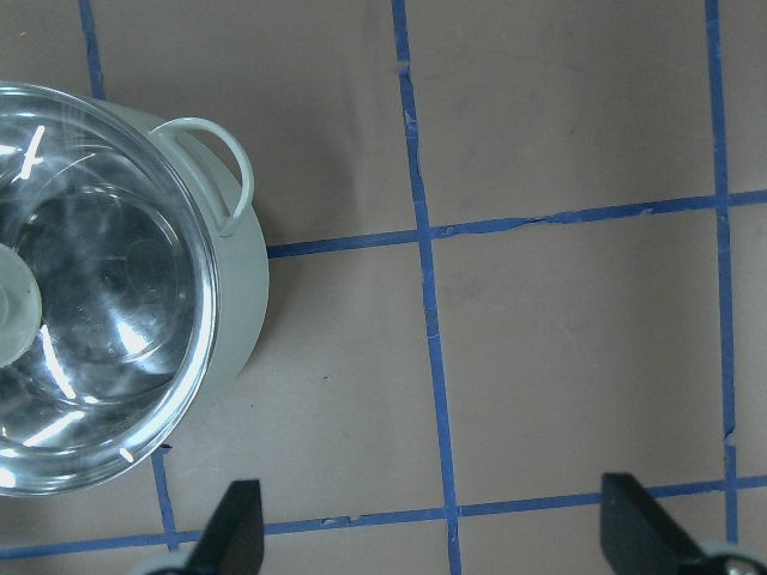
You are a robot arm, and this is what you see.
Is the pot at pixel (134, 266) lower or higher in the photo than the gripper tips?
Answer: higher
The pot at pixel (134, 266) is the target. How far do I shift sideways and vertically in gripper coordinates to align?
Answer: left: 20.1 cm, up: 4.5 cm
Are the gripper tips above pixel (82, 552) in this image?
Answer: yes
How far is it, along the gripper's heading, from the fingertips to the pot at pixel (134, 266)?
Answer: 26.4 cm
